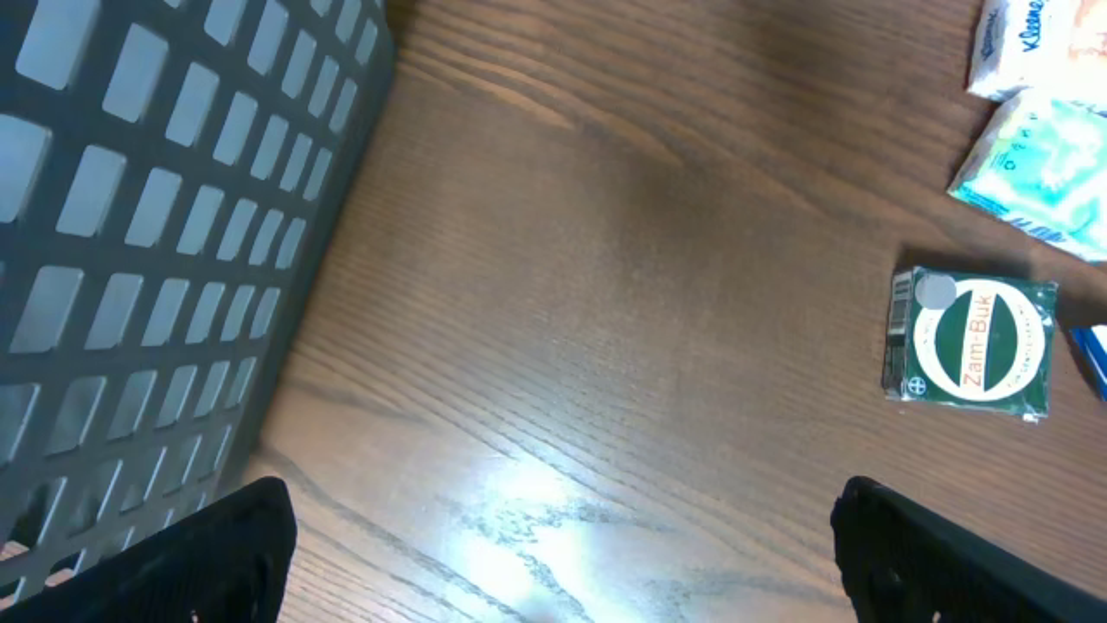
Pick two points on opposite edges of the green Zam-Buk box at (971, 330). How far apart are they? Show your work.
Real size ≈ 6.0 cm
Edges: (963, 407), (977, 276)
Size in pixels = √((977 - 963)² + (407 - 276)²) = 132 px
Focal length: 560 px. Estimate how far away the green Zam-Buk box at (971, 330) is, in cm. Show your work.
Depth = focal length · real size / size in pixels = 560 · 6.0 / 132 = 25.5 cm
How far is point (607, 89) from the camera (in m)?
0.31
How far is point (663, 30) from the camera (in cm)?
30.7
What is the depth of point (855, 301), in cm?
28.6
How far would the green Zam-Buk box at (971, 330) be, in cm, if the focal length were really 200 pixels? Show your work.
Depth = focal length · real size / size in pixels = 200 · 6.0 / 132 = 9.1 cm
